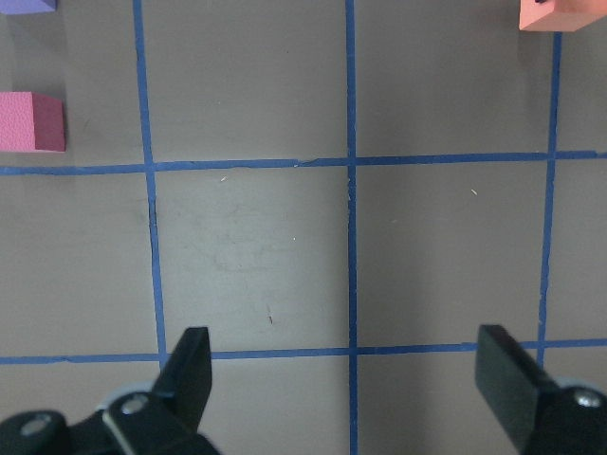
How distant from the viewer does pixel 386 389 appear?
57.5cm

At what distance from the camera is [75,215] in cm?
53.4

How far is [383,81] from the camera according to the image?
517mm

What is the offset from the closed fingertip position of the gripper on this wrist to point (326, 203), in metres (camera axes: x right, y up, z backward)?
(0.007, 0.066, -0.378)

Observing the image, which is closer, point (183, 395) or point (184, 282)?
point (183, 395)

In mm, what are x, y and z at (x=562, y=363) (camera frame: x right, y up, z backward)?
(327, -179, -574)

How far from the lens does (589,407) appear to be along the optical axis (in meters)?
0.094

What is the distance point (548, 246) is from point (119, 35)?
57.0 centimetres

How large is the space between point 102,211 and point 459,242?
0.436 meters

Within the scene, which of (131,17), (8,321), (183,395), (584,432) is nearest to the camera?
(584,432)

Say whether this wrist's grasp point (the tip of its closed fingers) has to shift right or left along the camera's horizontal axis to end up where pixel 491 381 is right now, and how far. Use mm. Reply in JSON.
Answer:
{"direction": "right", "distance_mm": 42}

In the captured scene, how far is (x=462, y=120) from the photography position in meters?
0.525

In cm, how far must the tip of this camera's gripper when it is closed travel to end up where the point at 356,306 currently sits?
40.6

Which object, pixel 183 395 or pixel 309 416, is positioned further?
pixel 309 416

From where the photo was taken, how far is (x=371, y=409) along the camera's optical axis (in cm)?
57.9

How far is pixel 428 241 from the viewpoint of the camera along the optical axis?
0.546 m

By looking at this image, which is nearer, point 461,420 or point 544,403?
point 544,403

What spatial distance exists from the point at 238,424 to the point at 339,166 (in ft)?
1.174

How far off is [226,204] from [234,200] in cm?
1.1

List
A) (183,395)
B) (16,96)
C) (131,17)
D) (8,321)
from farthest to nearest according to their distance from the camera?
1. (8,321)
2. (131,17)
3. (16,96)
4. (183,395)

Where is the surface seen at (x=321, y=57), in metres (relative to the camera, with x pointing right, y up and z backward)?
(0.012, 0.195, -0.511)

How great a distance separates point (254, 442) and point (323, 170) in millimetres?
367

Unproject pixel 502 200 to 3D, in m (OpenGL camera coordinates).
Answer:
(0.233, 0.031, -0.540)

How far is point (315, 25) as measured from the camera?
0.506 meters

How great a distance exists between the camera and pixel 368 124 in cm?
52.4

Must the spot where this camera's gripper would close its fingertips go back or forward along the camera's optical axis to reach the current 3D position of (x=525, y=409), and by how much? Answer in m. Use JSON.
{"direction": "back", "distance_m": 0.048}

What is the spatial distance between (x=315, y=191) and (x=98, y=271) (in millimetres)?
285
